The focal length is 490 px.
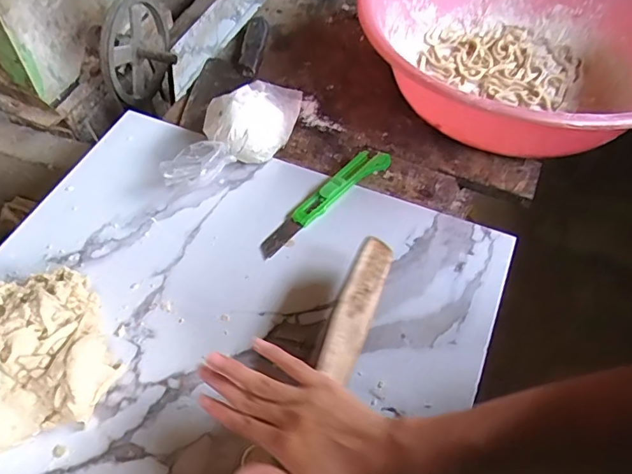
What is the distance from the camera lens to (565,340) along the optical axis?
1.58 metres

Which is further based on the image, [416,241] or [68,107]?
[68,107]

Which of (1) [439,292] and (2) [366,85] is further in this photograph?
(2) [366,85]

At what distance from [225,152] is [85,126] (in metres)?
0.53

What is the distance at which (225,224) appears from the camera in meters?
0.54

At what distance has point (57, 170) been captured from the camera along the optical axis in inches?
34.76

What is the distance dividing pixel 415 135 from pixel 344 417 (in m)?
0.40

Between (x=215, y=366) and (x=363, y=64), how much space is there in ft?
1.59

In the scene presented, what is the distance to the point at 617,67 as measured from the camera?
68.5 cm

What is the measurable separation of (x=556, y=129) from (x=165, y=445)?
46.6 centimetres

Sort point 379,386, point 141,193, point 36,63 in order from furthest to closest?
point 36,63 → point 141,193 → point 379,386

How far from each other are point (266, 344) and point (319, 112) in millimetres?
370

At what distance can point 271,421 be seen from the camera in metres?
0.36

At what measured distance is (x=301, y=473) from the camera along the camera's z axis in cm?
33.6

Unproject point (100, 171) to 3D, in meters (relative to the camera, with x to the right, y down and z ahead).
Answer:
(-0.251, -0.076, 0.574)

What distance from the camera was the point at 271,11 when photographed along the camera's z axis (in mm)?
794

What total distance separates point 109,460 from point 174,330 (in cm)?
12.2

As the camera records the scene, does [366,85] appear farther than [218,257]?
Yes

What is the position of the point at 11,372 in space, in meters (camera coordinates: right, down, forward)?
(-0.244, 0.108, 0.385)

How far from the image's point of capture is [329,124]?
2.118ft

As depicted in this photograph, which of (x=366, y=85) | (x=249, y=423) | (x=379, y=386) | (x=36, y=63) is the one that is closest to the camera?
(x=249, y=423)

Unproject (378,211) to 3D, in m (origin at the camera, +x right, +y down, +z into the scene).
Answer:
(0.068, -0.028, 0.548)

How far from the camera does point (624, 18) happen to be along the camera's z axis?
686mm
